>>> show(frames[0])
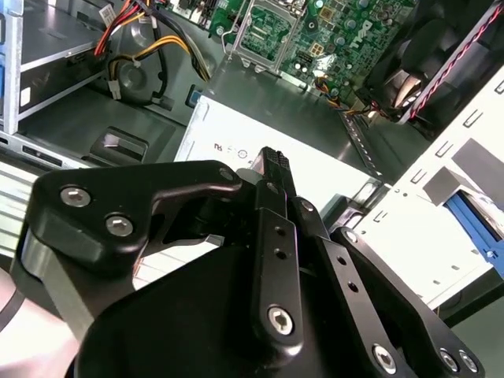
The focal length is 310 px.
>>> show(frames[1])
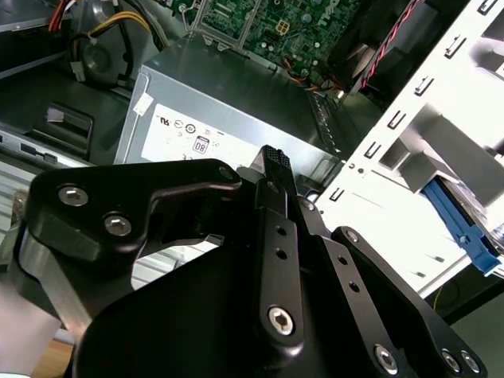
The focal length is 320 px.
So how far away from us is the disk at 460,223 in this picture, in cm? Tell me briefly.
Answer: The camera is 29.8 cm from the disk at 460,223.
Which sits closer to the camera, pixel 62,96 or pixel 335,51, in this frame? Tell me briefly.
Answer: Pixel 335,51.
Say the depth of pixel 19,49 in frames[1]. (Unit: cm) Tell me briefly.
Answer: I'd estimate 24.8 cm.
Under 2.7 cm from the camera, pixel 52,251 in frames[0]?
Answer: No
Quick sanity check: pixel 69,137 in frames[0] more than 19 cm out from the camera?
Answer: Yes
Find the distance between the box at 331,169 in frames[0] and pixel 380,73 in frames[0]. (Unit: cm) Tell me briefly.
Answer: It's about 10.2 cm.
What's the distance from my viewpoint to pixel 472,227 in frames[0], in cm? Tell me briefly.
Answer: 32.2 cm or so.
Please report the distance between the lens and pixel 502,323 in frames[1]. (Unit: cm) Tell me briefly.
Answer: 161.0 cm.
